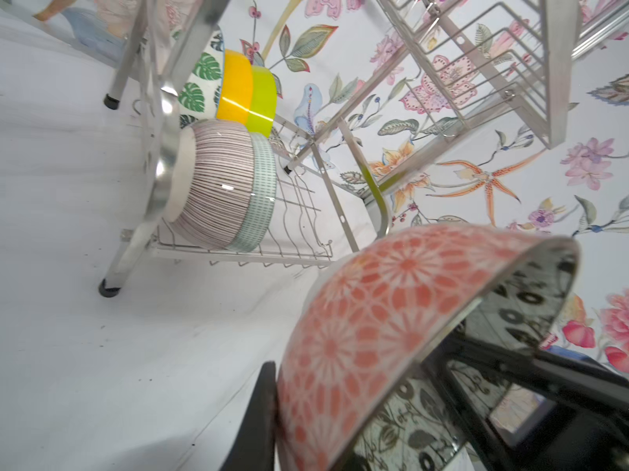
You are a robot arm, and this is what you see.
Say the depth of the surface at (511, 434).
0.134 m.
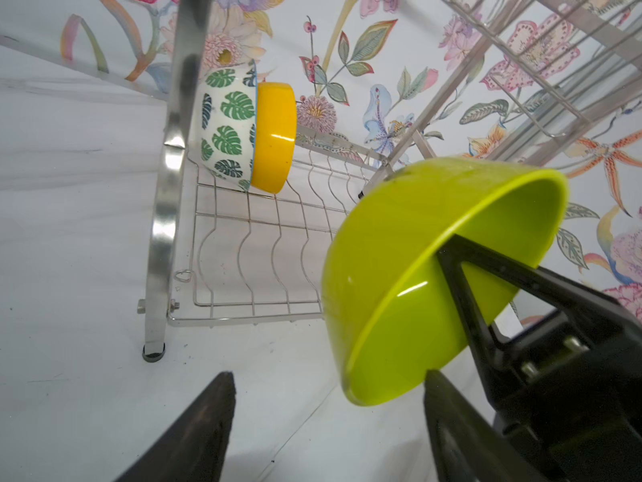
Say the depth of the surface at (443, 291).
0.162 m.
